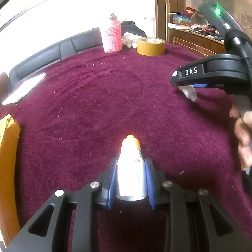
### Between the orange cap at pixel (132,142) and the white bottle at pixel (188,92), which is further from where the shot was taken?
The white bottle

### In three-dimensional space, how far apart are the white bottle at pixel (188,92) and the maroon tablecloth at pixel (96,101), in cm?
15.9 cm

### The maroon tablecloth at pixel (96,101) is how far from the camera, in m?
0.204 m

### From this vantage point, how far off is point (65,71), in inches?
13.5 in

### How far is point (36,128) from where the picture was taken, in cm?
17.9 cm

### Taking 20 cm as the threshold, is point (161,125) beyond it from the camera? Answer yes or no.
No

